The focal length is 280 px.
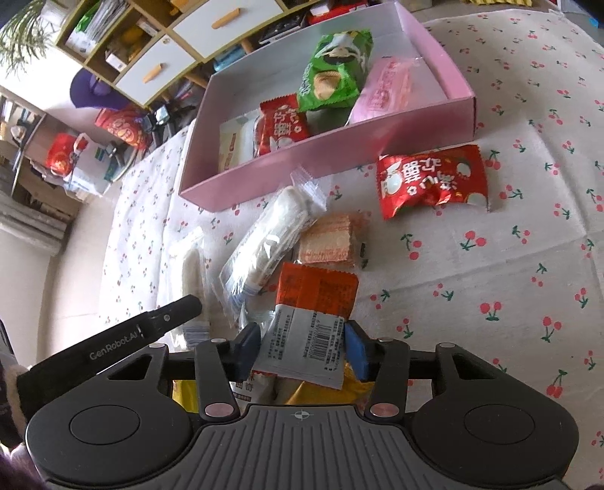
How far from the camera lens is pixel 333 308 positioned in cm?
12.2

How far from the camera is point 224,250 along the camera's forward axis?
24.6cm

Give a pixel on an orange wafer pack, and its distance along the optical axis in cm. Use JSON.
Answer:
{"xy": [332, 241], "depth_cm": 17.7}

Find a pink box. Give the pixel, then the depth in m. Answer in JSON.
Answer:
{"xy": [339, 158], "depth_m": 0.198}

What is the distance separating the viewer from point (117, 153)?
130.7cm

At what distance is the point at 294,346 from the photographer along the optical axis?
117 mm

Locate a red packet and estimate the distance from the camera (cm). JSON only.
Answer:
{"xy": [433, 181], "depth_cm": 15.5}

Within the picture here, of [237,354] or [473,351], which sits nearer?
[237,354]

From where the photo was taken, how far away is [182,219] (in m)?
0.298

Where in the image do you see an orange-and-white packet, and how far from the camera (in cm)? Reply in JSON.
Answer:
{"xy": [313, 316], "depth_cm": 12.2}

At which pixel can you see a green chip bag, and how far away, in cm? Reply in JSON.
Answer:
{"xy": [332, 75], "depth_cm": 19.9}

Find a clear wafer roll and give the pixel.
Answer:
(268, 241)

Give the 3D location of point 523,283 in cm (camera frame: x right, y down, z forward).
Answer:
(13.1, 1.4, 13.0)

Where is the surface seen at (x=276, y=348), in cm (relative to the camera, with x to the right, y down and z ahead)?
(-1.1, 3.8, 11.7)

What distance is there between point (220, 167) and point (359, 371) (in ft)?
0.738

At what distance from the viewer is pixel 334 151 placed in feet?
0.624

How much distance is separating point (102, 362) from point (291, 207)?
148mm

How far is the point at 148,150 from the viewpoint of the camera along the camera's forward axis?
48.50 inches

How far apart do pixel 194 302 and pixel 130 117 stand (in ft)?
4.622

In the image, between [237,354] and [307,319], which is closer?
[237,354]

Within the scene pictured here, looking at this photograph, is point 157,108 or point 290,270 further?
point 157,108

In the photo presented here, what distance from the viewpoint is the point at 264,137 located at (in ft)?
0.733

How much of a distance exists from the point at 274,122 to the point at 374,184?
0.103 metres
